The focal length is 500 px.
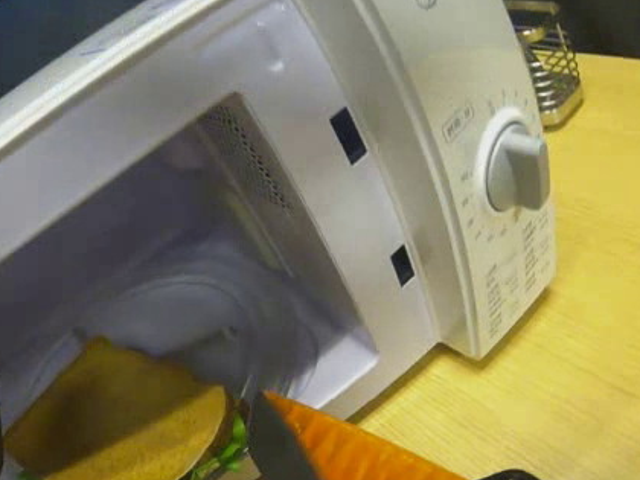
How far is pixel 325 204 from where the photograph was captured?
18.9cm

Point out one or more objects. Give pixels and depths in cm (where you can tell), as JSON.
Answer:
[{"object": "white microwave", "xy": [49, 145], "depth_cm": 11.2}, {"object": "burger", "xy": [119, 436], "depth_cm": 20.5}, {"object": "wire basket", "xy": [546, 55]}]

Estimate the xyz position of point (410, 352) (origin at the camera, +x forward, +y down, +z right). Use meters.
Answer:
(0.273, 0.070, 0.055)

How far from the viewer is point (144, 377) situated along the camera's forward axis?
0.774 feet

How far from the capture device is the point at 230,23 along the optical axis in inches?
5.17

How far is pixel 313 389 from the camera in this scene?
257 millimetres

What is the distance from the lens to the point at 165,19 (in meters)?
0.121

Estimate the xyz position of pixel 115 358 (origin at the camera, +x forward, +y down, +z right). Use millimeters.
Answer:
(249, 76, -107)

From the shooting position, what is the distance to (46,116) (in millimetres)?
108

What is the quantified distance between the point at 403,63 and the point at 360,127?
0.036 metres

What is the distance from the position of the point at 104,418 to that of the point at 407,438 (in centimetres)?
16.2

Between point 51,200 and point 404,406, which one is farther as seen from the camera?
point 404,406

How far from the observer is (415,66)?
154 mm

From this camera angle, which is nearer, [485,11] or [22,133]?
[22,133]

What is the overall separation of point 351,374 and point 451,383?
0.216 feet

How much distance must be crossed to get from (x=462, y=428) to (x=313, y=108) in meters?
0.204

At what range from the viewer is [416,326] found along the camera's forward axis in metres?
0.264

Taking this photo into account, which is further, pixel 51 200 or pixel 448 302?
pixel 448 302
